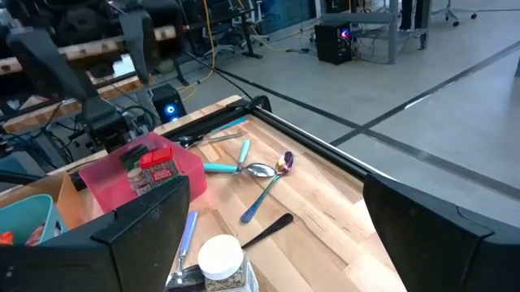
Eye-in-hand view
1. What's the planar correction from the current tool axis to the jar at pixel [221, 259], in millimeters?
47 millimeters to the left / 142 millimeters down.
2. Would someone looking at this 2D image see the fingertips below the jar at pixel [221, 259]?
No.
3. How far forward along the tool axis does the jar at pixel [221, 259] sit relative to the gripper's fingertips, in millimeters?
Approx. 107 millimeters.
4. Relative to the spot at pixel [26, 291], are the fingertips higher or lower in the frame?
Higher.
